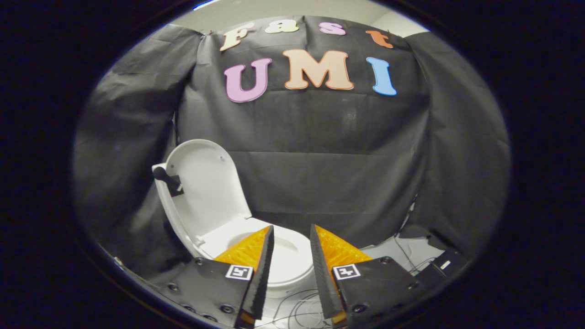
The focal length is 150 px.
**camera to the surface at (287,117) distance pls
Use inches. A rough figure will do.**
The depth is 27 inches.

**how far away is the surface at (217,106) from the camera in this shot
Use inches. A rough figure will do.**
About 28 inches.

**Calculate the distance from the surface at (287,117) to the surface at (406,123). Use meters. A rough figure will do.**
roughly 0.63 meters

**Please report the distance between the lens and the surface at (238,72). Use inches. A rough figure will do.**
Roughly 25 inches from the viewpoint.

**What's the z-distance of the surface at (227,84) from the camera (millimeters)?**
Roughly 662 millimeters.

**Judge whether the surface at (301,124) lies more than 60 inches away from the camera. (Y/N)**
N.

